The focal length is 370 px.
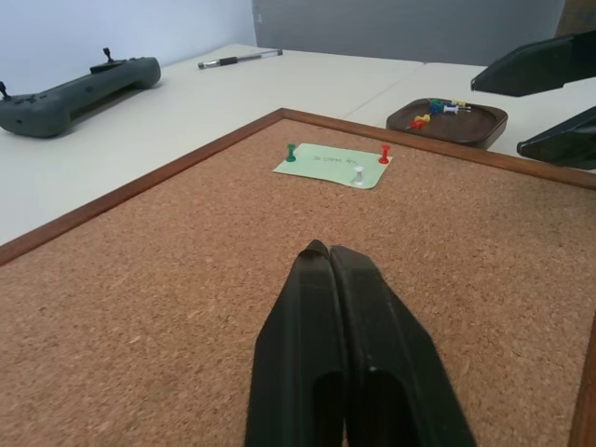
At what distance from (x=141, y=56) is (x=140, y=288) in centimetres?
55.0

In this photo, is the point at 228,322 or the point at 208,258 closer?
the point at 228,322

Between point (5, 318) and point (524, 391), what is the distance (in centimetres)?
22.4

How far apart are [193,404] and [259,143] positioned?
22.5 centimetres

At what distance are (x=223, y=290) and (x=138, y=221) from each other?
0.298ft

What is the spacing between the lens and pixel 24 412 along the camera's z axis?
0.13m

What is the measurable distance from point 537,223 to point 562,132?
55 millimetres

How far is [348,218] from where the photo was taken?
0.711 ft

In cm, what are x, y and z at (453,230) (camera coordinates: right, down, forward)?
(8.5, 0.3, 20.1)

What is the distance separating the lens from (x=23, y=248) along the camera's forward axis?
214mm

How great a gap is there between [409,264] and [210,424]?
0.372ft

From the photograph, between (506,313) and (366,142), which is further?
(366,142)

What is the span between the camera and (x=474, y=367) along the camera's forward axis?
13.6cm

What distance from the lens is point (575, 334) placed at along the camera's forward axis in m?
0.14

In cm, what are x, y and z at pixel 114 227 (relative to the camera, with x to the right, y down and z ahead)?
(-11.5, 0.1, 22.7)

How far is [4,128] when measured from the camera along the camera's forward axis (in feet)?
1.32

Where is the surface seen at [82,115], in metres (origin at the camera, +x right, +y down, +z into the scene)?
(-0.270, -0.138, 0.453)

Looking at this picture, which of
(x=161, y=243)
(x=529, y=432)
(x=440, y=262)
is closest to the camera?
(x=529, y=432)

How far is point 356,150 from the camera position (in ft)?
0.95

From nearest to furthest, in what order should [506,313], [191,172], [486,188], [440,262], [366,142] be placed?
[506,313], [440,262], [486,188], [191,172], [366,142]

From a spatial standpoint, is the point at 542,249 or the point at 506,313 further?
the point at 542,249

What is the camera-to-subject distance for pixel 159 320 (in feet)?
0.54

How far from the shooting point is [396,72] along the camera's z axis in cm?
51.4
